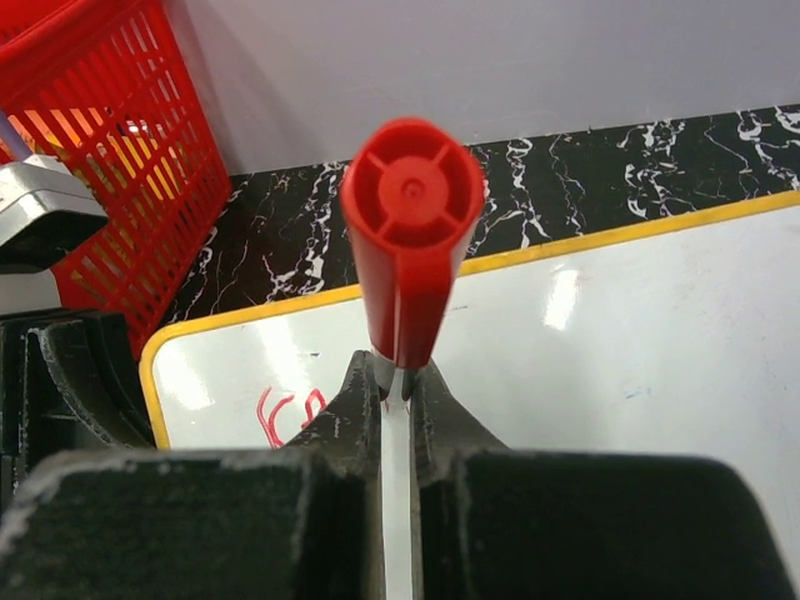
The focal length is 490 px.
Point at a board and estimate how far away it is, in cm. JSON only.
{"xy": [645, 338], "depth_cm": 18.2}
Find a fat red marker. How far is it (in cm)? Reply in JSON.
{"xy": [413, 186], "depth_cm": 4.8}
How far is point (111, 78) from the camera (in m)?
0.388
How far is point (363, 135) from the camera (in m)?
0.560
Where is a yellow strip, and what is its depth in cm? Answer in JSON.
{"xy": [751, 209], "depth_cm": 17.6}
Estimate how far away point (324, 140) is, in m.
0.569
